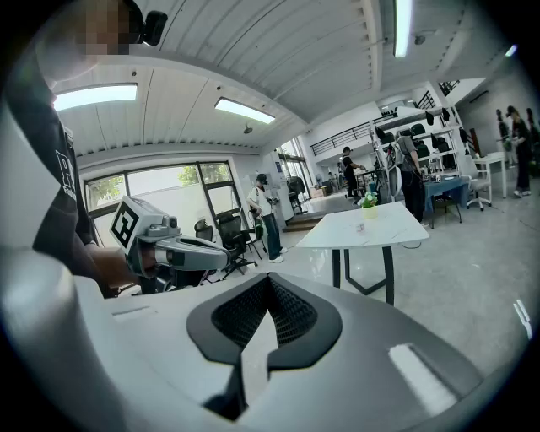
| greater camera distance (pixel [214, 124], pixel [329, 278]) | Pixel [214, 124] |
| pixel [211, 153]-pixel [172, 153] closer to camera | Pixel [172, 153] |
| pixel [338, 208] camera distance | 3.42 m |
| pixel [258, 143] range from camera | 3.81 m |
